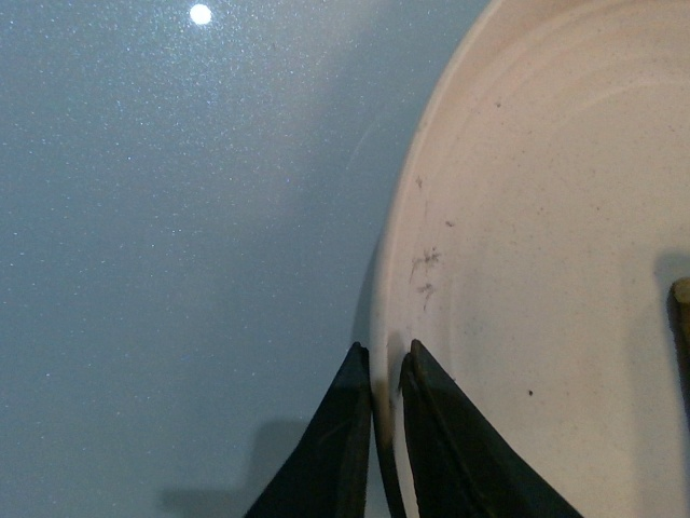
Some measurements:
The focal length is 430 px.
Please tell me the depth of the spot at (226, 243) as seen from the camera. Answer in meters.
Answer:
approximately 0.118 m
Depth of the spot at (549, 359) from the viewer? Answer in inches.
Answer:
approximately 4.5 in
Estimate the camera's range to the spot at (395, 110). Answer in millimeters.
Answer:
approximately 124 mm
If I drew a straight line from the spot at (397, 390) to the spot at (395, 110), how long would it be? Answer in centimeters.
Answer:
approximately 7.9 cm
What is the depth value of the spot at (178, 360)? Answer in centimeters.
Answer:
approximately 11.5 cm
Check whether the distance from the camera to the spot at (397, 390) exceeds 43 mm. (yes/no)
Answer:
yes
